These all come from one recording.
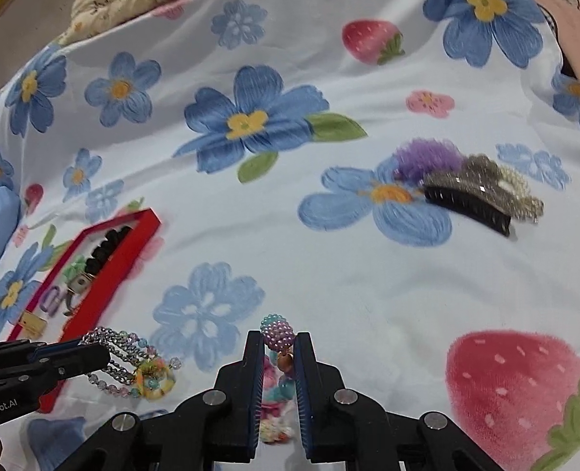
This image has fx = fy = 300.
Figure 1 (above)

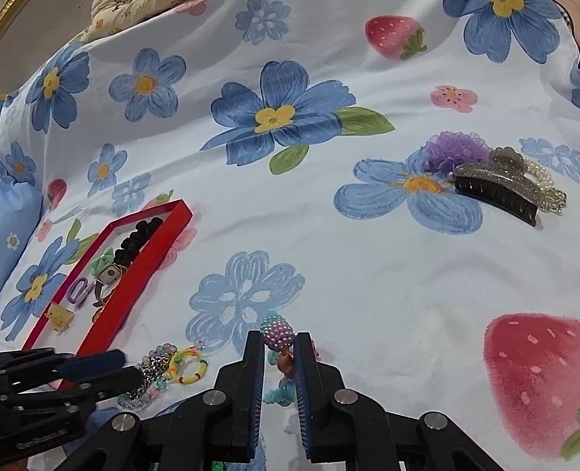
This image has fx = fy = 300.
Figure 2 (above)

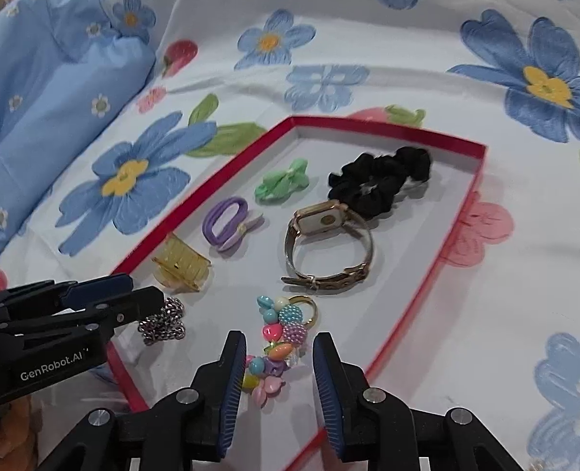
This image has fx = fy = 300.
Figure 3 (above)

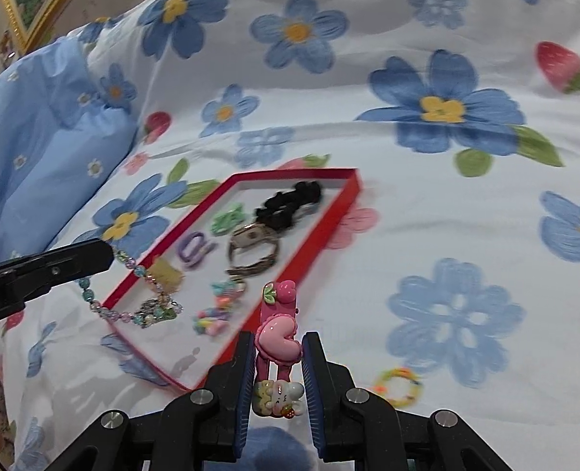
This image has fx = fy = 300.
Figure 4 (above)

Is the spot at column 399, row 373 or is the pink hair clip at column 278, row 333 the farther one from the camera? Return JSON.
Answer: {"result": "spot at column 399, row 373"}
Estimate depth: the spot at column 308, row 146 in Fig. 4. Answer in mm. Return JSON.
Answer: {"result_mm": 456}
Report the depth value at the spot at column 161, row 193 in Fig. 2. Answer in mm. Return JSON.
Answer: {"result_mm": 479}
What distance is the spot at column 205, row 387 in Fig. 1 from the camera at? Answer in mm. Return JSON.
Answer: {"result_mm": 182}
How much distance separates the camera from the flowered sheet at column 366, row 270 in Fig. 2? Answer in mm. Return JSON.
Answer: {"result_mm": 224}
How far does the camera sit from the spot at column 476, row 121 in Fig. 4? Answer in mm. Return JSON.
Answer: {"result_mm": 375}
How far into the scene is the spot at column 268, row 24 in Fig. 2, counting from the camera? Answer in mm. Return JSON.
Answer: {"result_mm": 475}
